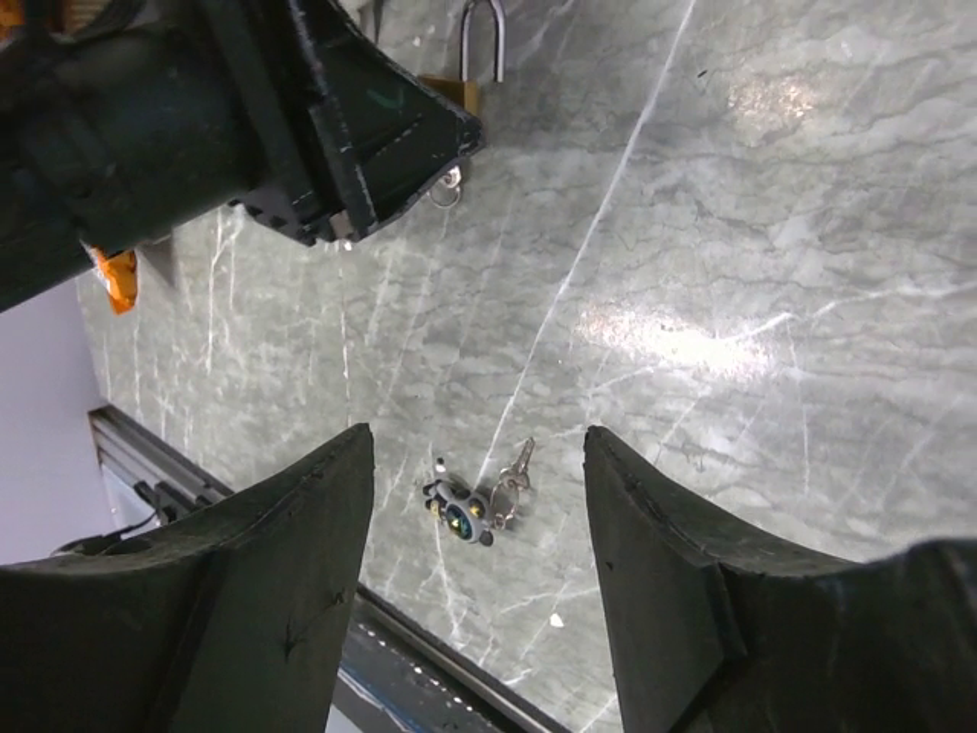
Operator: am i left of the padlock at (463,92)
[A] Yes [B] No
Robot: B
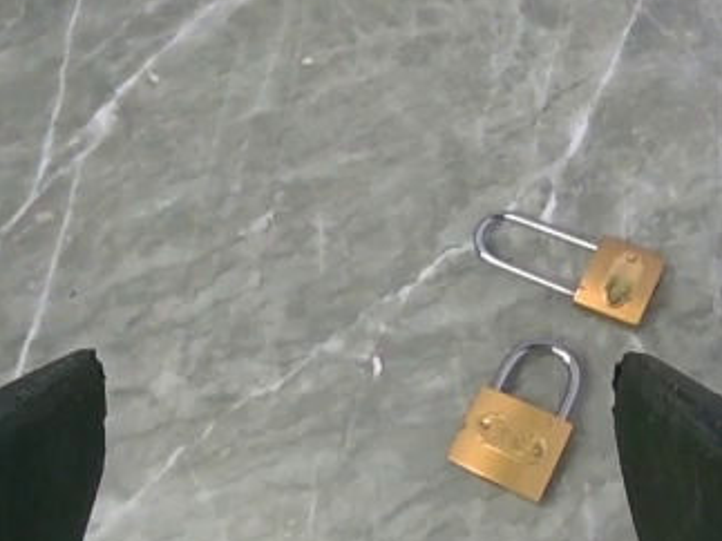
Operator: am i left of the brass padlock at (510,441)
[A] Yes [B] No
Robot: A
